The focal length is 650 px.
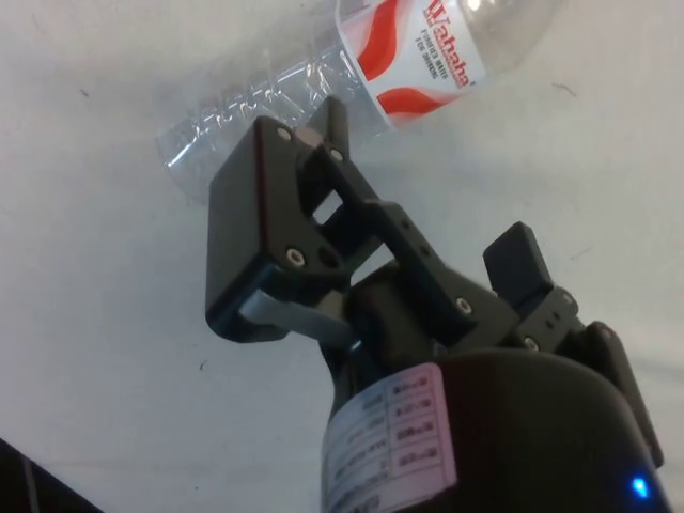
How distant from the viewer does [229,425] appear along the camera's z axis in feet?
1.923

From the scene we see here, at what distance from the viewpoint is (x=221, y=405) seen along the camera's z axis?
0.563 metres

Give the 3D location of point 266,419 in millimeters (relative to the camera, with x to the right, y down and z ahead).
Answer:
(-69, 135, 580)

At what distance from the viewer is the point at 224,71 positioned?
1.125ft

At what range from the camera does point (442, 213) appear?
16.29 inches

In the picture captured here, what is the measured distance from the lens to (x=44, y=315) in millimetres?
475

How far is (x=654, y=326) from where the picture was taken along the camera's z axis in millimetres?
497

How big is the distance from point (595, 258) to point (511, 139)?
0.399 ft

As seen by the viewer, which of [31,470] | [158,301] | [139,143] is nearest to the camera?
[139,143]

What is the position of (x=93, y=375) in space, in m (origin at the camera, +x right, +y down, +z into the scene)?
(-0.202, 0.087, 0.528)

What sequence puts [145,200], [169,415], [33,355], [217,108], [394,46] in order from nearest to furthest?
[394,46], [217,108], [145,200], [33,355], [169,415]

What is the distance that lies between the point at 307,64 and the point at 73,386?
14.68 inches

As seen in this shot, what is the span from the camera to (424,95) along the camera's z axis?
0.285 metres

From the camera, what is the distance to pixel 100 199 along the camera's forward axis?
401 mm

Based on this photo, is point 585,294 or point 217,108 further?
point 585,294

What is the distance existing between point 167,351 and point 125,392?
7.1 centimetres

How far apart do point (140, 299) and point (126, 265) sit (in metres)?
0.035

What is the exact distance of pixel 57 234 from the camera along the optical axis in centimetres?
42.1

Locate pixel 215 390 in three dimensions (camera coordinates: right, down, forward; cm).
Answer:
(-10.8, 10.3, 54.7)

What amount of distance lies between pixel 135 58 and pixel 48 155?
0.285 ft

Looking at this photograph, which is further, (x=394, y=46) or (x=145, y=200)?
(x=145, y=200)

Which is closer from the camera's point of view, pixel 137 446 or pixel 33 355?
pixel 33 355

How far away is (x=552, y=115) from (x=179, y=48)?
205mm
